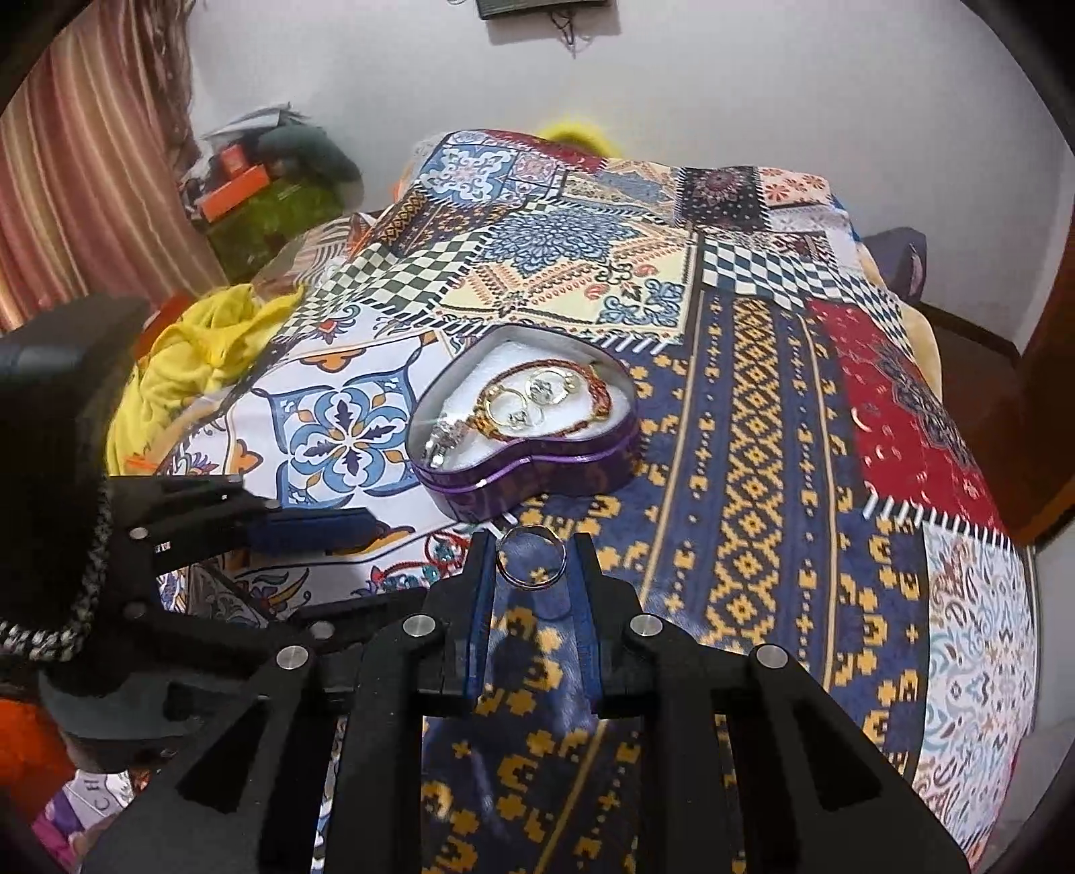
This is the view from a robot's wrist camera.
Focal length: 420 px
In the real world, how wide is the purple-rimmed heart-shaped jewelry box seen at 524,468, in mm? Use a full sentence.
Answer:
Width-wise, the purple-rimmed heart-shaped jewelry box seen at 524,468 comes in at 99 millimeters.
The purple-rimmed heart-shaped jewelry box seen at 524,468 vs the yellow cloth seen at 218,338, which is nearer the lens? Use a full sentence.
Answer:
Between the yellow cloth seen at 218,338 and the purple-rimmed heart-shaped jewelry box seen at 524,468, the nearer to the camera turns out to be the purple-rimmed heart-shaped jewelry box.
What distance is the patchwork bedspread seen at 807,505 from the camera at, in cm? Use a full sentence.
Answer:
The z-distance from the camera to the patchwork bedspread seen at 807,505 is 14.0 centimeters.
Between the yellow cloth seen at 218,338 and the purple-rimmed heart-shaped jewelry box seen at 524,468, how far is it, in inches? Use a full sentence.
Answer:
Between the purple-rimmed heart-shaped jewelry box seen at 524,468 and the yellow cloth seen at 218,338, the distance is 24.1 inches.
